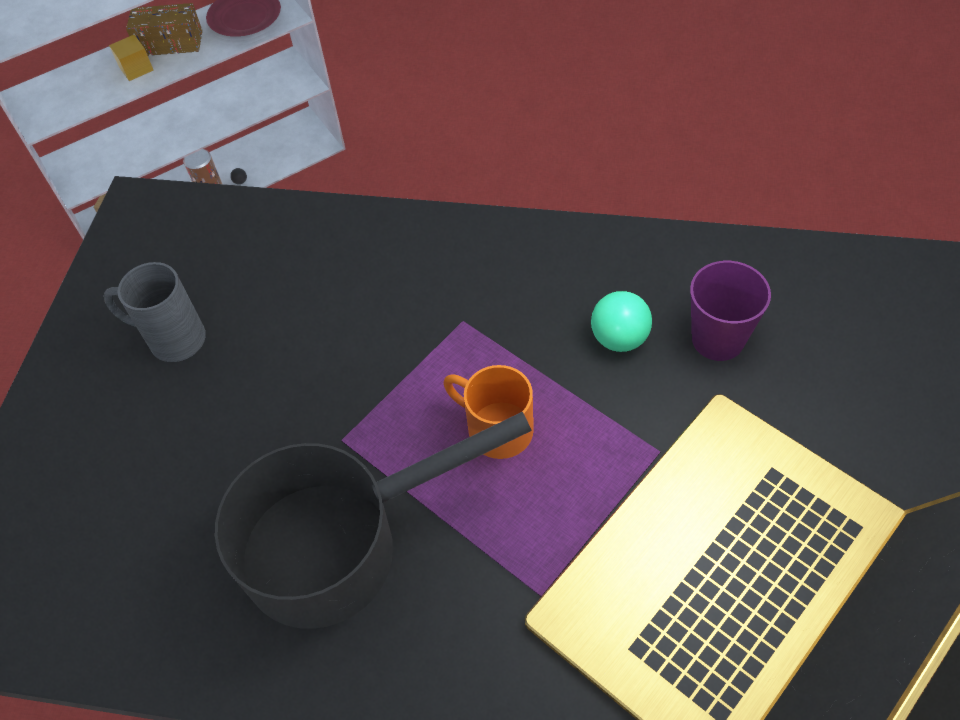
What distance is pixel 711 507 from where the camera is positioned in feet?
3.401

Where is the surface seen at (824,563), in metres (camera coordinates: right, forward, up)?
(0.356, 0.994, -0.210)

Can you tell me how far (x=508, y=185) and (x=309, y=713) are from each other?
1596 millimetres

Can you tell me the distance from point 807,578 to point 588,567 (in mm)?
223

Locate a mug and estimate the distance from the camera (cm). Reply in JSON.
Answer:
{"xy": [495, 403], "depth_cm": 113.0}

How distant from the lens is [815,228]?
7.219 feet

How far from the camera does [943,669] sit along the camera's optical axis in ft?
3.089

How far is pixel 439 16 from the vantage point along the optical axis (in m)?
2.700

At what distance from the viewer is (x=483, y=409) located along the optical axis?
1.127 m

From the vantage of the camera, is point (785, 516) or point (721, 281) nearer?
point (785, 516)

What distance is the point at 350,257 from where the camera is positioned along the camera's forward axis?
1275mm

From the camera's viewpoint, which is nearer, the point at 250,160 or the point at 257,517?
the point at 257,517

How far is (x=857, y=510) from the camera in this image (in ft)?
3.363

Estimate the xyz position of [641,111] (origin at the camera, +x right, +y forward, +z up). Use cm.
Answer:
(41.0, 244.4, 63.1)

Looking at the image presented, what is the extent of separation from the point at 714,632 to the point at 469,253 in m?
0.570

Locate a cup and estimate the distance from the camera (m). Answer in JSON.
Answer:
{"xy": [727, 302], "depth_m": 1.158}

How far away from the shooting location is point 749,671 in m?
0.939

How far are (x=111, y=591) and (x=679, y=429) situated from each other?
65.2 centimetres

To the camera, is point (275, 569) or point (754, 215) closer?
point (275, 569)
